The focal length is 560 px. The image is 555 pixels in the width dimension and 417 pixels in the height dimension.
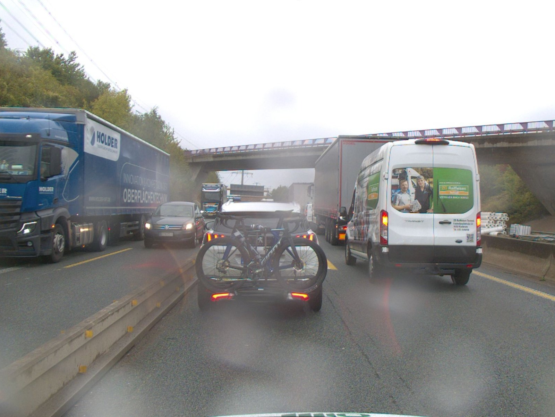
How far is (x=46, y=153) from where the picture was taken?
16.5m

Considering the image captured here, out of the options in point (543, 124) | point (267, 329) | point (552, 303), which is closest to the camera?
point (267, 329)

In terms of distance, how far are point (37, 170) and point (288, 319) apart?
12283mm

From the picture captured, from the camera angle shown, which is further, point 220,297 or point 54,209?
point 54,209

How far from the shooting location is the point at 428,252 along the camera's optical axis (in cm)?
1030

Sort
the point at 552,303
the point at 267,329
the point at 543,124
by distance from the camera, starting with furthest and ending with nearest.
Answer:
1. the point at 543,124
2. the point at 552,303
3. the point at 267,329

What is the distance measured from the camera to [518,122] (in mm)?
52461

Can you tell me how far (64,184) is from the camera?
1492 centimetres

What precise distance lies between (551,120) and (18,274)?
49.1 meters

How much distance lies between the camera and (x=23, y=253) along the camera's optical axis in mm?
14423

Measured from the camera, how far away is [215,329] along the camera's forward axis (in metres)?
6.75

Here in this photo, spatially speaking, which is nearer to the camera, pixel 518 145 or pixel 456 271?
pixel 456 271

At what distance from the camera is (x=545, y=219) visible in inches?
2377

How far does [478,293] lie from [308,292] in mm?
4605

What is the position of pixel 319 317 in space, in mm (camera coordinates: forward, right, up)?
(6859, 522, -1273)

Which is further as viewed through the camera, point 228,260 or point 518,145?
point 518,145

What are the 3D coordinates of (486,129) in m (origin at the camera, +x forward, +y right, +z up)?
(55.20, 20.83, 7.51)

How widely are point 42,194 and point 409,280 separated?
952 cm

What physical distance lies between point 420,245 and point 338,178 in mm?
9960

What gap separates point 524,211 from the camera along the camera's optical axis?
66398 mm

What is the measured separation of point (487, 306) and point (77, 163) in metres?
10.8

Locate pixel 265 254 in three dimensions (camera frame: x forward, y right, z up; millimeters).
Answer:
(7208, -151, -563)

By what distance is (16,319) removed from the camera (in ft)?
24.4
